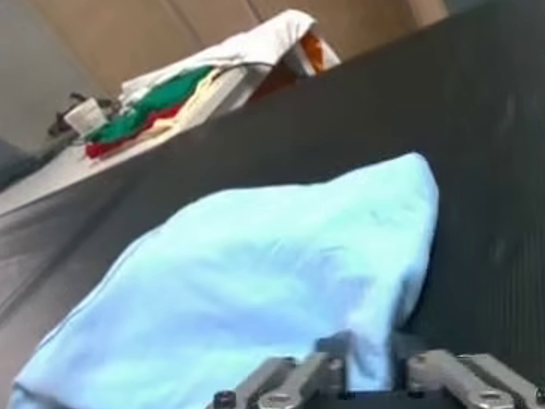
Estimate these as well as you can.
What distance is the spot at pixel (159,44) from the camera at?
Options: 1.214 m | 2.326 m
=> 2.326 m
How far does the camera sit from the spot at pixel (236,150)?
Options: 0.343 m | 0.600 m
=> 0.600 m
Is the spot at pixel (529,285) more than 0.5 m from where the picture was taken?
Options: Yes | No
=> No
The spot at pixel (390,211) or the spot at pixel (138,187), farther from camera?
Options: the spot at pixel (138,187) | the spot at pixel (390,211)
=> the spot at pixel (138,187)
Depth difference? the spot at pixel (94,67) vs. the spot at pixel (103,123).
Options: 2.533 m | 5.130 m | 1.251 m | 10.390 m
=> 1.251 m
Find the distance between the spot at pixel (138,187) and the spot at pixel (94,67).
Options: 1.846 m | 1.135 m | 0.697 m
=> 1.846 m
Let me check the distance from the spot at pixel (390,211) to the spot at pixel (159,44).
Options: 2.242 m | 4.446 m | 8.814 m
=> 2.242 m
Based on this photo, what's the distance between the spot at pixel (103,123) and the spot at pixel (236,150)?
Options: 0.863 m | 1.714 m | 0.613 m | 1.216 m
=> 0.613 m
